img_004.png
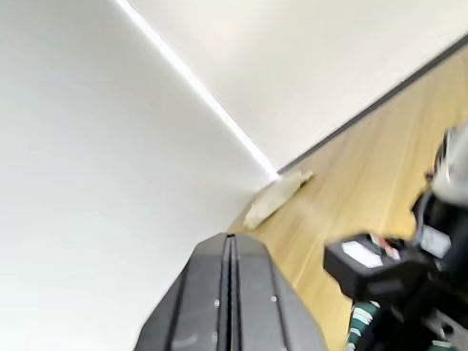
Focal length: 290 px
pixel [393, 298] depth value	6 in.
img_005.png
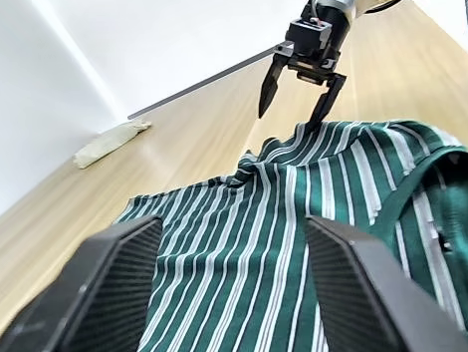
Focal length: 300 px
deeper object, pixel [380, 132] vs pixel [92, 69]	Pixel [92, 69].
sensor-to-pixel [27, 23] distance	35 in.
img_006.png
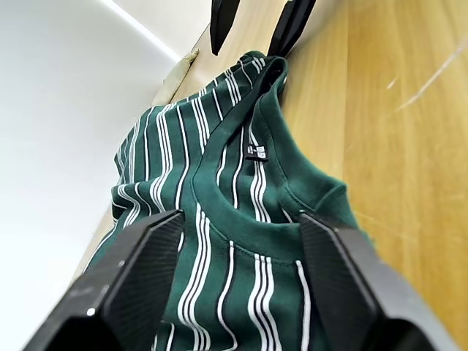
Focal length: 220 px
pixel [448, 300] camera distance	3 in.
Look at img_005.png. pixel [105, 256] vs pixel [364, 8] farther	Pixel [364, 8].
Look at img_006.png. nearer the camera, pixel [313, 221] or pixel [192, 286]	Pixel [313, 221].
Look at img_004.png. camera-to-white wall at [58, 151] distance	27 in.
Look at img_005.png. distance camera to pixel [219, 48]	37 in.
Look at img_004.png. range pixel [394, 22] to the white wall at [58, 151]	34 in.
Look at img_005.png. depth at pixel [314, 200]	11 in.
